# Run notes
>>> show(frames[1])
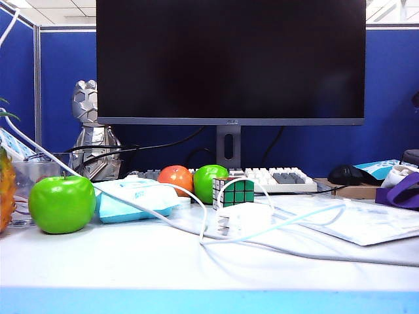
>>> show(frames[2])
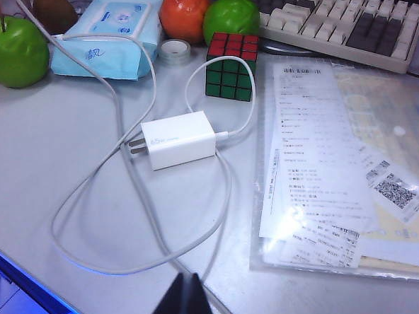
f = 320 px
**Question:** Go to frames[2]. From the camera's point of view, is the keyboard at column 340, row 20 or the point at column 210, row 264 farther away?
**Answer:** The keyboard at column 340, row 20

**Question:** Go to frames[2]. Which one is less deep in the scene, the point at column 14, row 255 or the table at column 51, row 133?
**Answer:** The point at column 14, row 255

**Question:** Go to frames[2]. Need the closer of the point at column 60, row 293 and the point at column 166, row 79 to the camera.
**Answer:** The point at column 60, row 293

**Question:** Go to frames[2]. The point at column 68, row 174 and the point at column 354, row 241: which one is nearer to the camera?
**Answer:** The point at column 354, row 241

